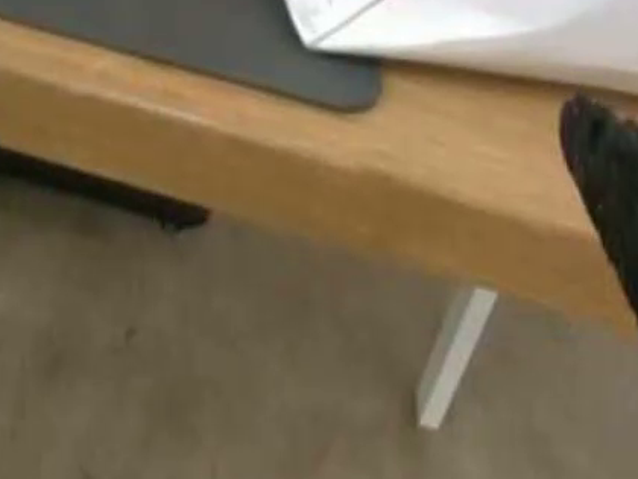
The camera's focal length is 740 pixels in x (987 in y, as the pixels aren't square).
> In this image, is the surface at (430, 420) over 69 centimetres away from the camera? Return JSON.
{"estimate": true}
